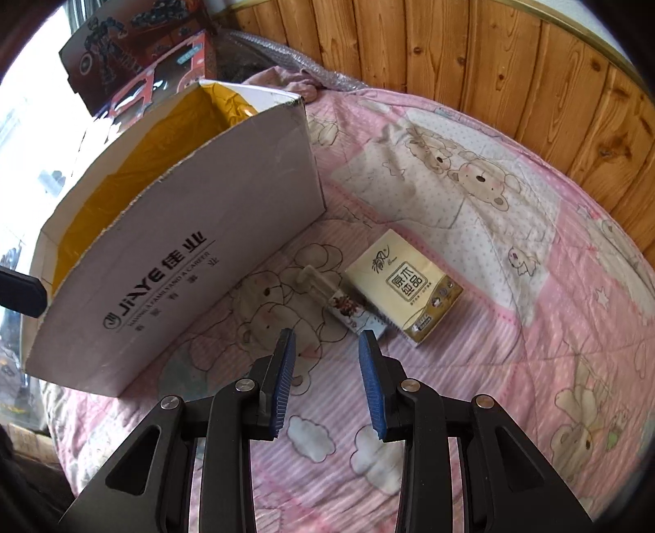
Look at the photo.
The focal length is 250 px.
- the spot at pixel [262, 98] depth from viewpoint: 16.5 cm.
- the spot at pixel [330, 174] camera depth: 26.3 cm.
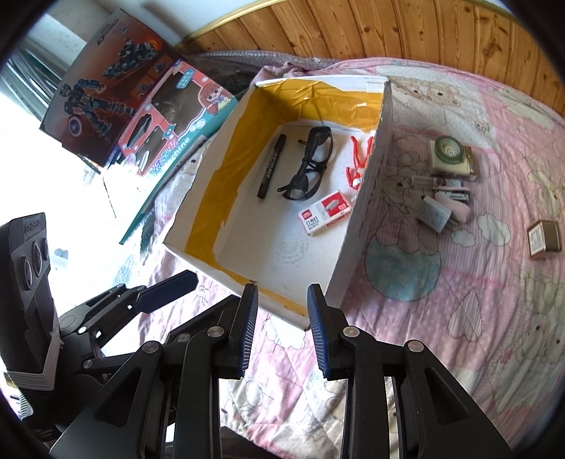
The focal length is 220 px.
- the spot at pixel [196, 357] depth from viewpoint: 6.1 cm.
- the spot at pixel [333, 405] camera depth: 21.5 cm.
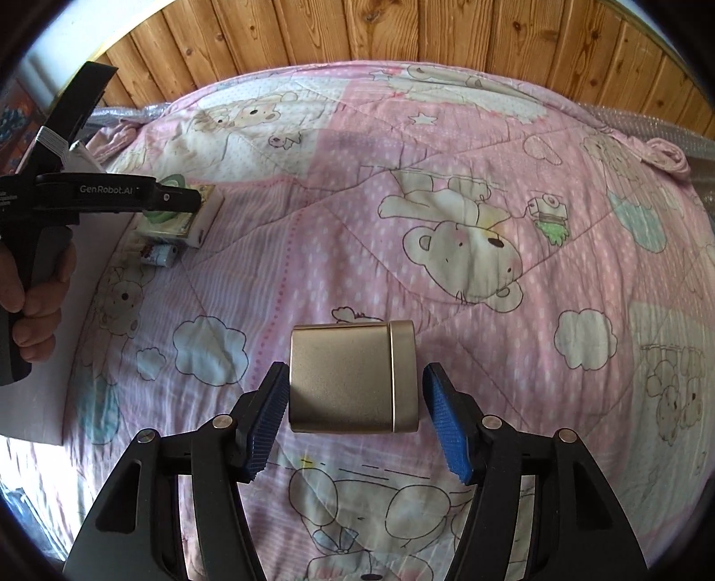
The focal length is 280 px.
- the spot at pixel [365, 135] depth from viewpoint: 22.4 cm.
- the spot at pixel [313, 428] camera depth: 9.9 cm.
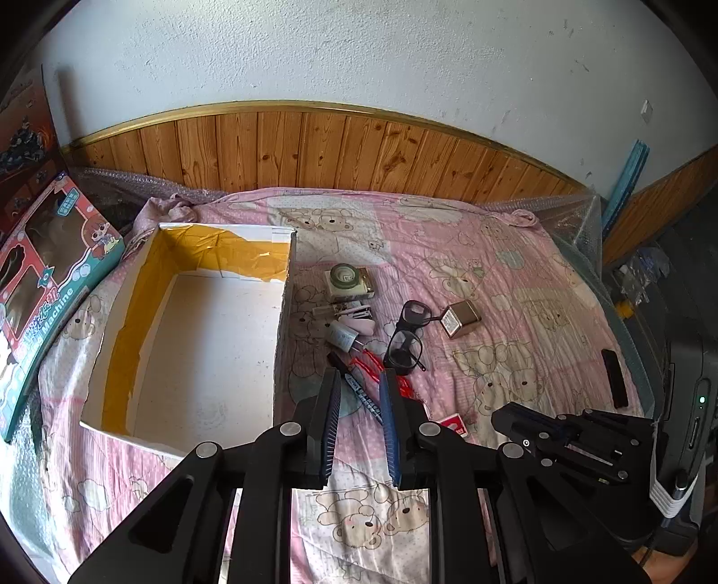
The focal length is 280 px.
- the spot at pixel [352, 247] depth from viewpoint: 53.6 cm.
- the spot at pixel [166, 360] camera depth: 33.0 cm.
